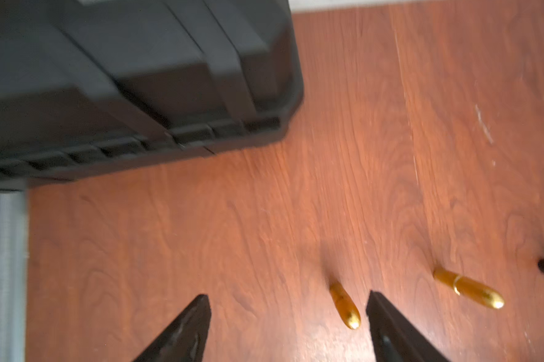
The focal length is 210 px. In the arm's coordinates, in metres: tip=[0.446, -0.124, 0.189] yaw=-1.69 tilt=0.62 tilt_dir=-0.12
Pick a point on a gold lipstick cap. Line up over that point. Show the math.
Gold lipstick cap: at (466, 287)
Where the gripper would land: (291, 246)
Offset right in the image ≈ 0.184 m
Offset up in the image ≈ -0.034 m
Image right, in the arm's axes = (cos(yaw), sin(yaw)) = (cos(-1.69), sin(-1.69)) = (-0.119, -0.993)
Image up, in the arm's axes = (-sin(yaw), cos(yaw)) = (0.993, -0.119)
Move = offset right · image right + offset up · image up = 0.184 · (-0.119, -0.993) + (-0.034) · (0.993, -0.119) = (-0.056, -0.179) m
New position = tip + move = (0.446, -0.124) + (-0.056, -0.179) = (0.390, -0.303) m
Length of the move = √((-0.056)² + (-0.179)²) = 0.188 m
Lined up before moving (within 0.02 m)? 0.188 ≥ 0.02, so no
